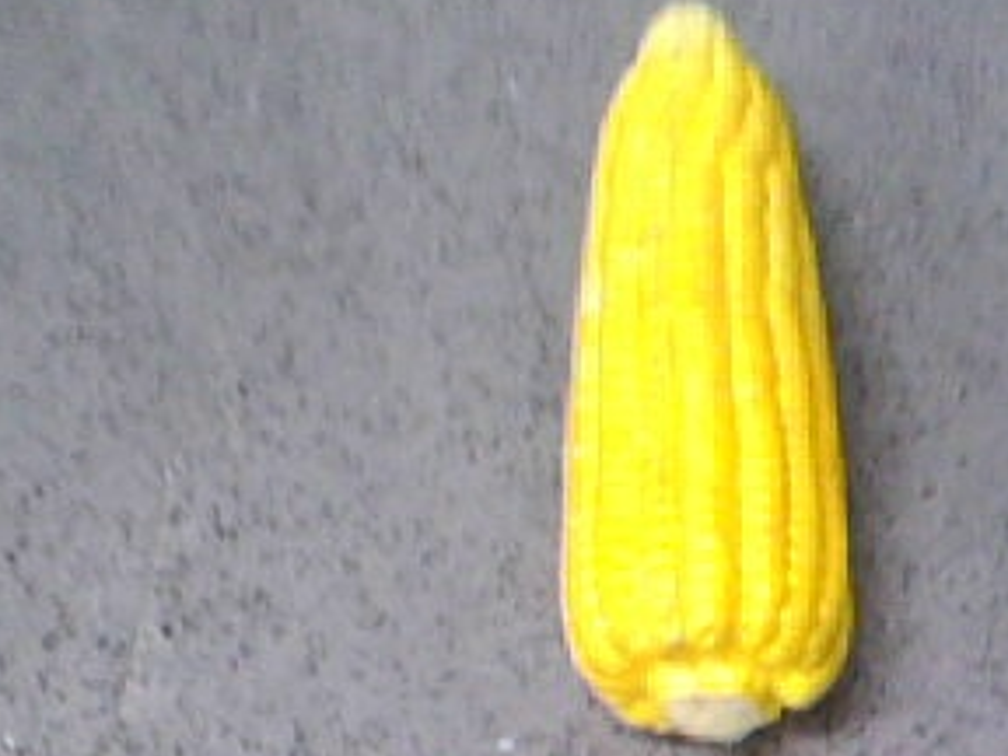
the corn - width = 0.048 m
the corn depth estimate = 0.284 m
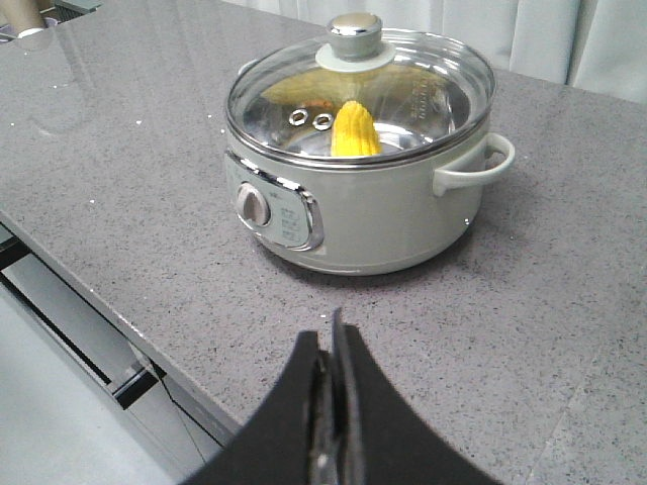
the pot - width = 0.230 m
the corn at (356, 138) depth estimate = 0.476 m
